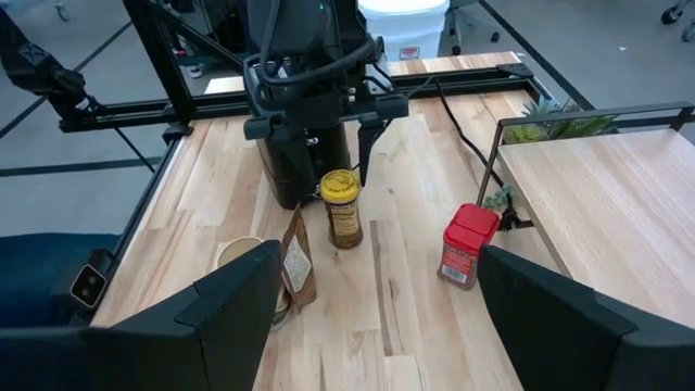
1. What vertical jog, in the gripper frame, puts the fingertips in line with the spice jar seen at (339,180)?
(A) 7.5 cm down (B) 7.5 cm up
(A)
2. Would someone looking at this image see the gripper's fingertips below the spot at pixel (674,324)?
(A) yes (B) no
(B)
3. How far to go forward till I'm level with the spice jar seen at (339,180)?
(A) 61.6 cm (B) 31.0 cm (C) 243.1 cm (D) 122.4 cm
(B)
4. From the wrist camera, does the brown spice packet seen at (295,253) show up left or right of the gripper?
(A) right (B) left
(B)
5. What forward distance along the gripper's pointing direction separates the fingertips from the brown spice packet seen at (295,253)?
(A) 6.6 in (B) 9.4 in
(B)
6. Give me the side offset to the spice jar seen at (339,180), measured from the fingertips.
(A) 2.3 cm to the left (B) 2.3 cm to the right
(A)
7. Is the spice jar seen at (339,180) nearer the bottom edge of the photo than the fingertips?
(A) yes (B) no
(B)
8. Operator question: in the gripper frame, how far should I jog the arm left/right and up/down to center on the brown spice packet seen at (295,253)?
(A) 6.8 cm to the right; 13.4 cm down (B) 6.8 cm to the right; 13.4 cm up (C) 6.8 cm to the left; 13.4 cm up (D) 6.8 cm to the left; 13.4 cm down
(D)
